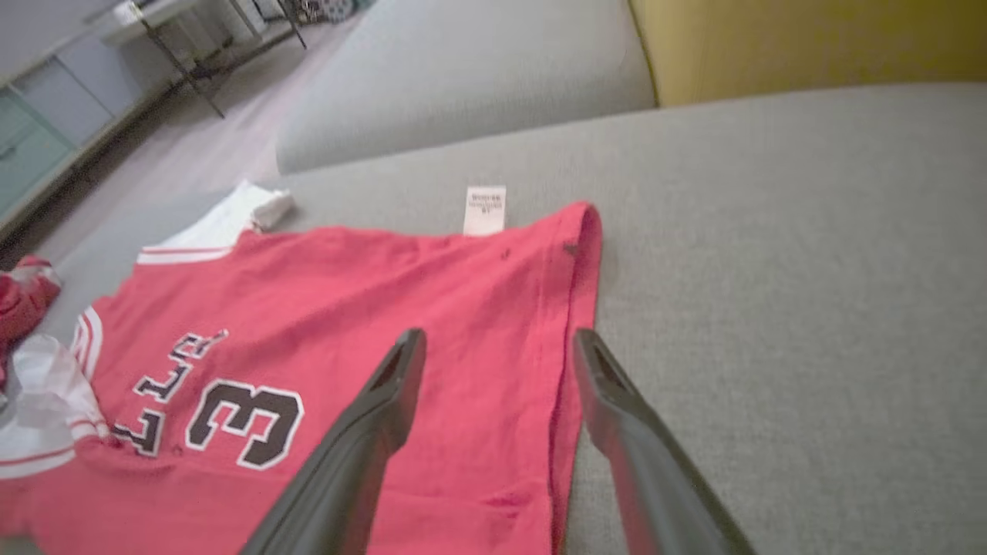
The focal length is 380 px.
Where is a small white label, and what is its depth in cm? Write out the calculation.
Pixel: (486, 210)
Opposite edges: (465, 209), (505, 210)
Apparent size = √((505 − 465)² + (210 − 209)²) = 40 px
Real size ≈ 2.6 cm
Depth = focal length × real size / apparent size = 380 × 2.6 / 40 = 24.7 cm
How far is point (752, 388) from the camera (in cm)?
16.2
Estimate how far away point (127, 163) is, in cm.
181.8
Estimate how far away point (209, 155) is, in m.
1.55
